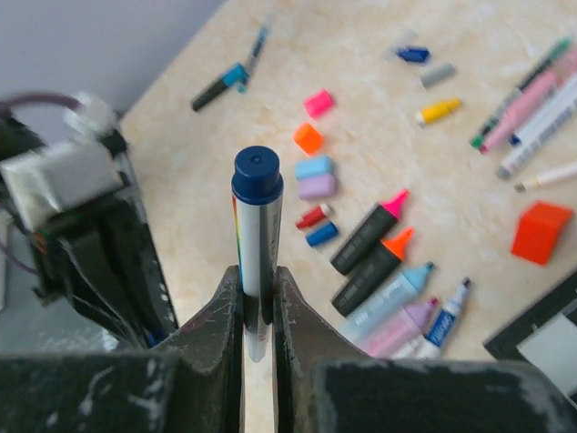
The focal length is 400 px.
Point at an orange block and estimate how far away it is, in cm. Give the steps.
Position in the image: (544, 218)
Edge pixels: (524, 257), (553, 204)
Span in the image = √((553 − 524)² + (257 − 204)²) = 60 px
Actual span ≈ 4.6 cm
Depth = focal length × actual span ÷ span in the image = 400 × 4.6 ÷ 60 = 30.7 cm
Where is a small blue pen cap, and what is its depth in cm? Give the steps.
Position in the image: (325, 232)
Edge pixels: (308, 244), (336, 226)
Span in the image = √((336 − 308)² + (244 − 226)²) = 33 px
Actual span ≈ 3.3 cm
Depth = focal length × actual span ÷ span in the image = 400 × 3.3 ÷ 33 = 40.0 cm
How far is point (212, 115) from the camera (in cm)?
61.3
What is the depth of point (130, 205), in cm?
27.9
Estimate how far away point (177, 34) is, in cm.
78.4
